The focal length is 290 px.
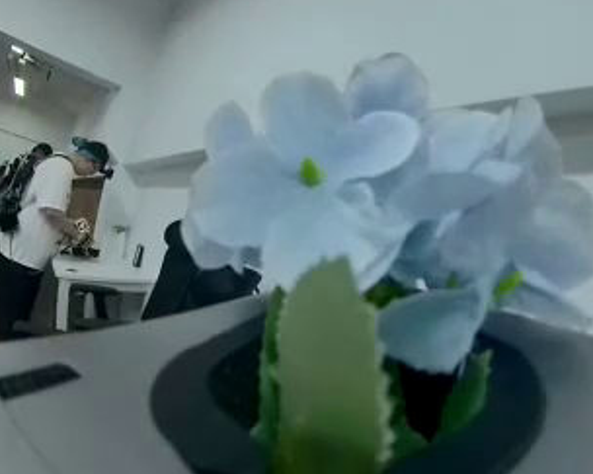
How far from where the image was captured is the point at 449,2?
562 mm

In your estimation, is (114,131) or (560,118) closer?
(560,118)

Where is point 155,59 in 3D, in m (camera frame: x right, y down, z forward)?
(-1.325, -1.451, 2.242)

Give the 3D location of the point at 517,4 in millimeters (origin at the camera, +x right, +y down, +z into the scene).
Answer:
(534, -542, 435)

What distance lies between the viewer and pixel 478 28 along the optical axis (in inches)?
20.23

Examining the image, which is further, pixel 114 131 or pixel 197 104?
pixel 114 131

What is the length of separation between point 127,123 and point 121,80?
0.365 metres

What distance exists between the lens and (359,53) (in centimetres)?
77.1

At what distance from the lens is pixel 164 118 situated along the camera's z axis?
1.762 metres

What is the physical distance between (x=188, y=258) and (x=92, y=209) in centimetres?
258.6

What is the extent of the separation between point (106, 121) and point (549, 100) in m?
2.932

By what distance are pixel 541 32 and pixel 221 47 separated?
59.79 inches

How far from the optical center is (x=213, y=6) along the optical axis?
5.253ft

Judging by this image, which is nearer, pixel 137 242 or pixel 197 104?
pixel 197 104

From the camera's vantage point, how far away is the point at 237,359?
8.1 centimetres

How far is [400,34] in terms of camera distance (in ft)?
2.202

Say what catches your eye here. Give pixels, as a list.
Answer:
- blue flowers (377, 184)

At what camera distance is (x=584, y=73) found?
359 mm
